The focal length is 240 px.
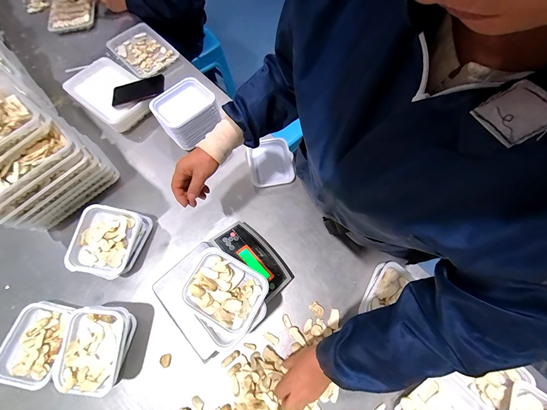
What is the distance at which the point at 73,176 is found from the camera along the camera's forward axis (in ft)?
1.764

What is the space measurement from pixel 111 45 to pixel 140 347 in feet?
3.196

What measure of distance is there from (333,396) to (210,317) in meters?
0.308

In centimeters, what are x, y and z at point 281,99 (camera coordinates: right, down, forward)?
(1.4, -18.5, 41.4)

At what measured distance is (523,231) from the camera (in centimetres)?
16.9

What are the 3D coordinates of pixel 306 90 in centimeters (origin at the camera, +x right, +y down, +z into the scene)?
(3.7, -12.6, 26.0)

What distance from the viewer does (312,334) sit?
1.708 ft

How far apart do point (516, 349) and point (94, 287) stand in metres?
0.746

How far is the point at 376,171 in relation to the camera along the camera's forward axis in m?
0.213

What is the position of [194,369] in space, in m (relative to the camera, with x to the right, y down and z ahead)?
(-0.170, 0.353, 0.506)

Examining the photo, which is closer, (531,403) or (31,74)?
(531,403)

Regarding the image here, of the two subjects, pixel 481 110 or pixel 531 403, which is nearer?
pixel 481 110

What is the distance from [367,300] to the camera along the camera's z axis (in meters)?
0.509

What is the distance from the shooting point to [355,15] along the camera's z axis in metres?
0.196

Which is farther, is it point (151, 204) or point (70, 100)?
point (70, 100)

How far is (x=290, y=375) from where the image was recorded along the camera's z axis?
0.434m

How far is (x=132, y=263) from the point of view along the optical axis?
565mm

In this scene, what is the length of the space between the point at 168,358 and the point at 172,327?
59mm

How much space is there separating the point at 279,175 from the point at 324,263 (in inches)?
10.39

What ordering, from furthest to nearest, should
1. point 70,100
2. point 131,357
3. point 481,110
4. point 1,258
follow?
point 70,100 → point 1,258 → point 131,357 → point 481,110

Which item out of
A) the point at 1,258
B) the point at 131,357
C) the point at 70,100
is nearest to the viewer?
the point at 131,357

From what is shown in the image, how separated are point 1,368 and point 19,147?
440 millimetres

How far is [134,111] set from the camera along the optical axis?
69.2 cm
